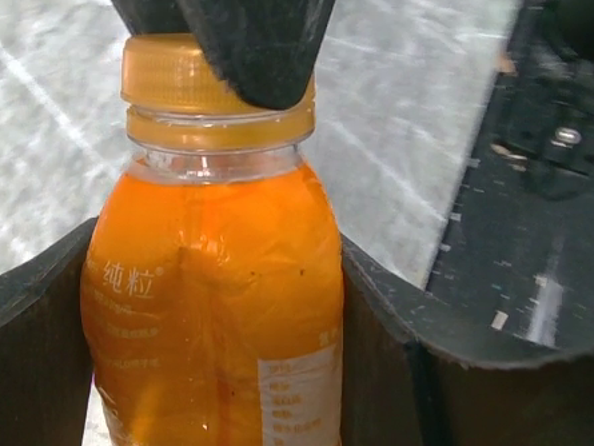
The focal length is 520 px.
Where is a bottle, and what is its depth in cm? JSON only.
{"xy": [212, 274], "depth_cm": 9.6}
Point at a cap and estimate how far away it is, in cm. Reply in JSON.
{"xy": [183, 110], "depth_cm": 9.6}
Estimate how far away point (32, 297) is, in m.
0.088
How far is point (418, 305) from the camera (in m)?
0.087
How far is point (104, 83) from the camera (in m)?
0.360
